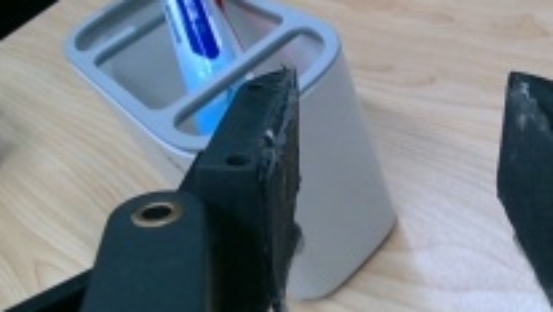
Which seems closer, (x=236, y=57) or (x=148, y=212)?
(x=148, y=212)

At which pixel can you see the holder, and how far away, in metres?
(324, 126), 0.218 metres

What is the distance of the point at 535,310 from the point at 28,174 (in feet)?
1.140

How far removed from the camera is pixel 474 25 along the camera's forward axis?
36.7cm

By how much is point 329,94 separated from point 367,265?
104 millimetres

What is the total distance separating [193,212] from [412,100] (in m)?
0.289

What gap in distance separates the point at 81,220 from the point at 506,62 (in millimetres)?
277

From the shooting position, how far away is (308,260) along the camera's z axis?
25.6 cm

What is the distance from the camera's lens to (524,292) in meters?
0.243

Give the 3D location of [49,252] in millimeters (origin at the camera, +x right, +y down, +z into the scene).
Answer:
(-132, 56, 371)

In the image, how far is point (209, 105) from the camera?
22.7 centimetres

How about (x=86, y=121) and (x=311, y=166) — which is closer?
(x=311, y=166)

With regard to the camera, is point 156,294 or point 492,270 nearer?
point 156,294

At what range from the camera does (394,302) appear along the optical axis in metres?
0.265

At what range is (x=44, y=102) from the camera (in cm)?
49.7

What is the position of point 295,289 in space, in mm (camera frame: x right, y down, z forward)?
(10, 60, 273)

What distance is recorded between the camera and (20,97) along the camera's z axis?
0.519m

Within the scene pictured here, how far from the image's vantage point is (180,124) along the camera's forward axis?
0.220m
